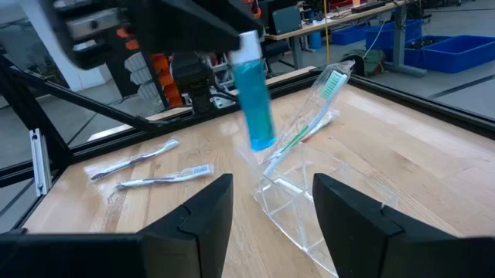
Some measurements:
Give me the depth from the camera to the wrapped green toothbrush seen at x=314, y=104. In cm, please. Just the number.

26.9

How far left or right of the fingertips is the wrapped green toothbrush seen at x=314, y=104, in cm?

right: 6.0

